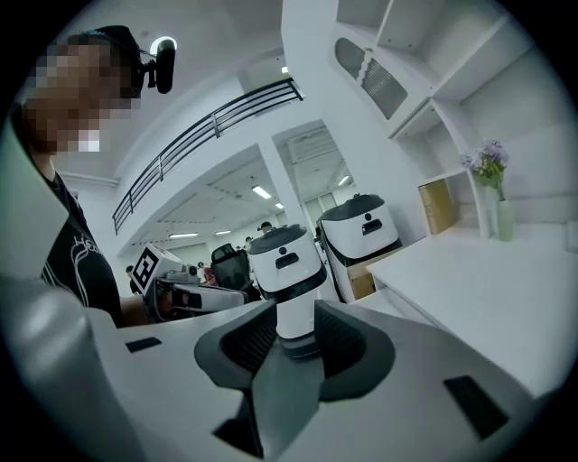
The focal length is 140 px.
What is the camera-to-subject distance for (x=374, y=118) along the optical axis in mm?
753

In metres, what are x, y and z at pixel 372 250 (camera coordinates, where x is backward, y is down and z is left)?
(-0.894, 0.135, -0.590)

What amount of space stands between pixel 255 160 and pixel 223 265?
1999 millimetres

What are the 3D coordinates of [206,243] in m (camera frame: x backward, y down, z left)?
(-5.254, 0.486, 3.620)

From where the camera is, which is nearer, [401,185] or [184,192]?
[401,185]

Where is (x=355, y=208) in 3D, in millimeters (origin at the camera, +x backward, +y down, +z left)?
(-915, -165, -462)

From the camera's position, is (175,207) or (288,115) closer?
(288,115)

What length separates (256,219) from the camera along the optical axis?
5.237 meters

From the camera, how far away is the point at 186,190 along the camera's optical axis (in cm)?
204.7

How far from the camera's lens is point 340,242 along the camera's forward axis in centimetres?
97.6

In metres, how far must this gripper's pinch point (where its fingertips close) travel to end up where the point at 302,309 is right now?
1.032

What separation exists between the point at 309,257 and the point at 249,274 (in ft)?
2.834

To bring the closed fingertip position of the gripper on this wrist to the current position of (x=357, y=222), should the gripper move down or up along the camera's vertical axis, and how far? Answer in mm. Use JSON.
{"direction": "up", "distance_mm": 120}

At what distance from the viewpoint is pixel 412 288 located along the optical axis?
0.955 feet

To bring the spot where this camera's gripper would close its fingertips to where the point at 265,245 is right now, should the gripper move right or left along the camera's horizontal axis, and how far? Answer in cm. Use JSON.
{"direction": "left", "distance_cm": 17.4}

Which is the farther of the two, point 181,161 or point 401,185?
point 181,161

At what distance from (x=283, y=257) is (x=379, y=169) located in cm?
112.6

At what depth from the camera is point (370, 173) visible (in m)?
1.191

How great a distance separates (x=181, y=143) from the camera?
79.26 inches

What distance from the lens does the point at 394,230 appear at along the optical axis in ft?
2.985

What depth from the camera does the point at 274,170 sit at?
1752mm

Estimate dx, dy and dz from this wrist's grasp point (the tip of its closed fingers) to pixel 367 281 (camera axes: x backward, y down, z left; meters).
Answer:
(-0.542, 0.216, -0.414)

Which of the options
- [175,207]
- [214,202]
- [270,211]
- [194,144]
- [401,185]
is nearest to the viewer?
[401,185]

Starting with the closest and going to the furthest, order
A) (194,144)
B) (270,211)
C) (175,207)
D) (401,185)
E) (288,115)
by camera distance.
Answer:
1. (401,185)
2. (288,115)
3. (194,144)
4. (175,207)
5. (270,211)

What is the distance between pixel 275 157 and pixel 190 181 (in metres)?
1.478

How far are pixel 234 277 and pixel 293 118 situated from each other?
231.7 centimetres

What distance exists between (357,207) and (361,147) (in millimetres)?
726
